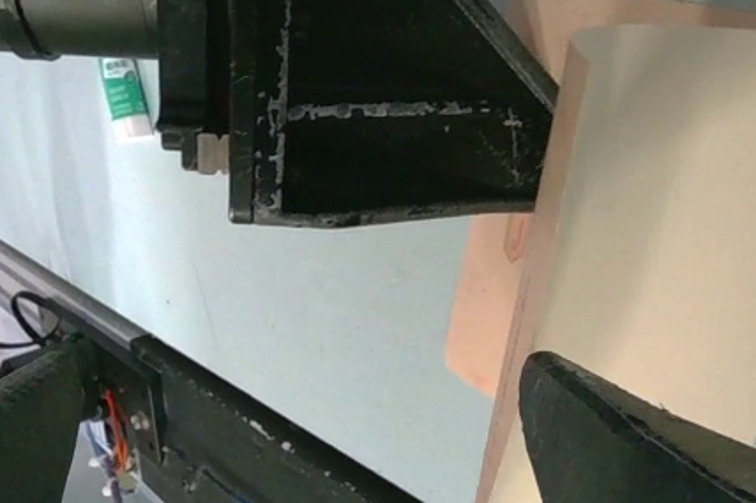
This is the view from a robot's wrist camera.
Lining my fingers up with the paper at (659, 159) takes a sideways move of 7.2 centimetres right.
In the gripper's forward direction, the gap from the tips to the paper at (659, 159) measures 3.2 centimetres.
